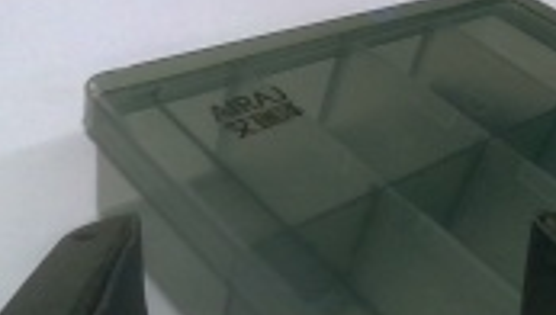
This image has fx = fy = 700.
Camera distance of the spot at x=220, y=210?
Estimated at 15.8 centimeters.
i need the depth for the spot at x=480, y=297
The spot at x=480, y=297 sits about 15.4 centimeters away.
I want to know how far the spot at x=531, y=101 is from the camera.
The spot at x=531, y=101 sits about 24.0 centimeters away.
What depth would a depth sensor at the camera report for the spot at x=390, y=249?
About 16.3 centimeters from the camera.
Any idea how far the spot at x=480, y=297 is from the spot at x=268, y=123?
Close to 7.4 centimeters.
